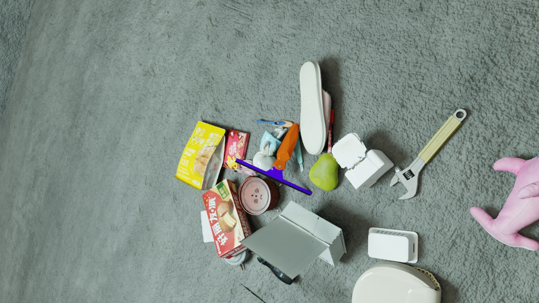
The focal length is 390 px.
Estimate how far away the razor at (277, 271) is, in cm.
119.5
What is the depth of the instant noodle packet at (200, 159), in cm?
136.7
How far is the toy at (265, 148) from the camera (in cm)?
122.7
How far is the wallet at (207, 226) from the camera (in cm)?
136.9
